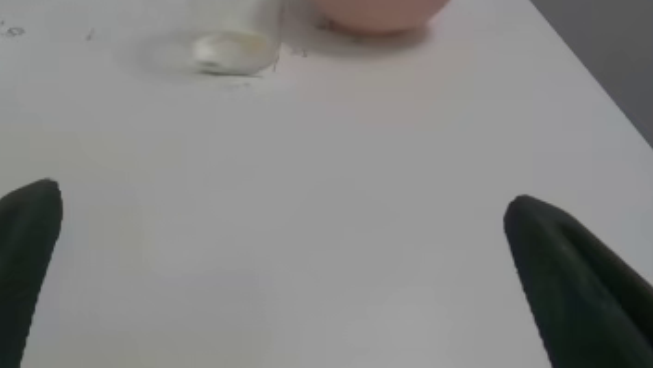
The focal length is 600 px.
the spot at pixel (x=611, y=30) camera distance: 74.5 cm.
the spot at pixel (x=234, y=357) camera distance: 25.4 cm.
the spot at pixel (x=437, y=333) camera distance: 28.2 cm.
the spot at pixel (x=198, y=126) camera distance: 39.1 cm.
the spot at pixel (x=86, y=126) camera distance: 37.7 cm.
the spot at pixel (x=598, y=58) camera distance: 76.5 cm.
